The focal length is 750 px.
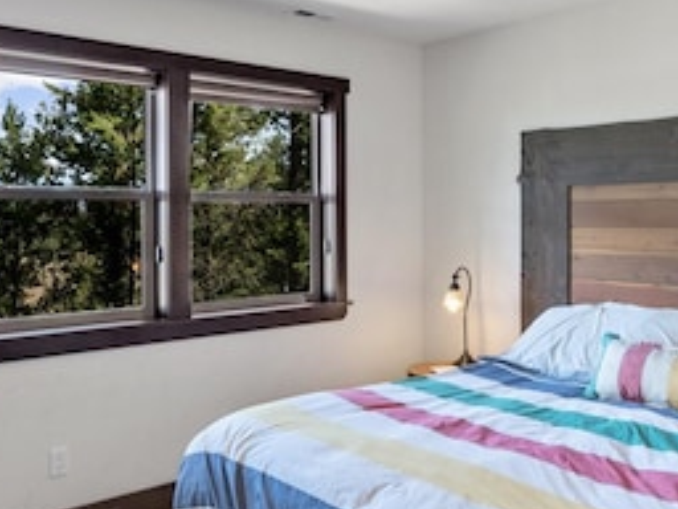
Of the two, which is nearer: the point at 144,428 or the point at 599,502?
the point at 599,502

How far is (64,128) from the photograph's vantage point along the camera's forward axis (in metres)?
3.46

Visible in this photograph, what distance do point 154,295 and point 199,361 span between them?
0.39 m

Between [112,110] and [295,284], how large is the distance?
1405 millimetres

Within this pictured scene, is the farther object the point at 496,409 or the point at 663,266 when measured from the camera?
the point at 663,266

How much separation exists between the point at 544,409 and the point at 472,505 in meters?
0.92

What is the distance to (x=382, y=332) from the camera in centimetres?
451

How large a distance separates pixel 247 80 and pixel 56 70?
922 millimetres

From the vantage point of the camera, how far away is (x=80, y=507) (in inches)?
134

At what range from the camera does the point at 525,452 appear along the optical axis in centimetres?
218

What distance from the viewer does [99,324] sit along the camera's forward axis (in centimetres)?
354

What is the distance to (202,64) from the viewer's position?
3.65 meters

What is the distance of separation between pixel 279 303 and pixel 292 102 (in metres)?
1.11

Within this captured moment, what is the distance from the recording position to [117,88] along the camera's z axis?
3584 mm

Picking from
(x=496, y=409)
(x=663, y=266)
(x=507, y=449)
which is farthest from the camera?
(x=663, y=266)

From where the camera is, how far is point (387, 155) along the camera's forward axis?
447 centimetres

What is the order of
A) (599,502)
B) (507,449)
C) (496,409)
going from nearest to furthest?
(599,502) < (507,449) < (496,409)

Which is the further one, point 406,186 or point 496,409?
point 406,186

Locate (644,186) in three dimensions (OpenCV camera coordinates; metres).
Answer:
(1.47, -0.33, 3.50)

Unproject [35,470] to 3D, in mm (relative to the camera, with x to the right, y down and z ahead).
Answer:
(-1253, 886, 3291)

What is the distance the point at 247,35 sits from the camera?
382 centimetres

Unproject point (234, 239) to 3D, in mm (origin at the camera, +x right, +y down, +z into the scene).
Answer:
(-545, -88, 4030)

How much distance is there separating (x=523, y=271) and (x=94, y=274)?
86.0 inches
